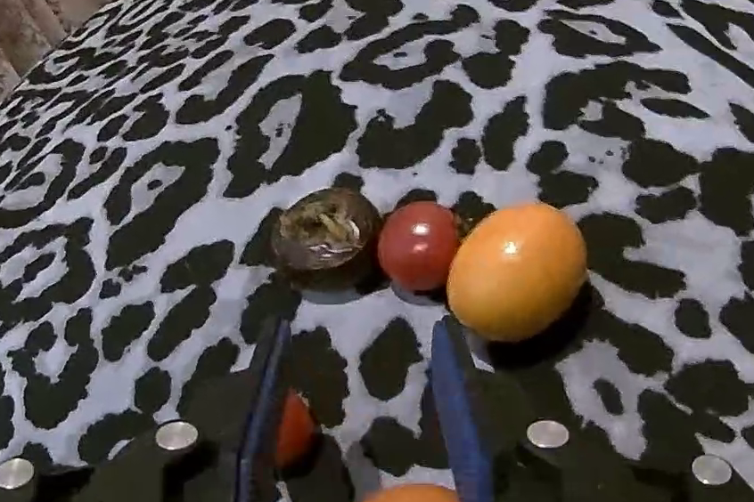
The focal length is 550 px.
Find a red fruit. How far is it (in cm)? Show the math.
Location: (419, 243)
Opposite edges: (401, 290), (433, 200)
Size in the image = sqrt((433 - 401)^2 + (290 - 200)^2) = 96 px
True size: about 3.1 cm
Depth = focal length * true size / size in the image = 550 * 3.1 / 96 = 17.8 cm
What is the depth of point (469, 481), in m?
0.073
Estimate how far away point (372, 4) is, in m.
0.317
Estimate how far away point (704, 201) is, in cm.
16.4
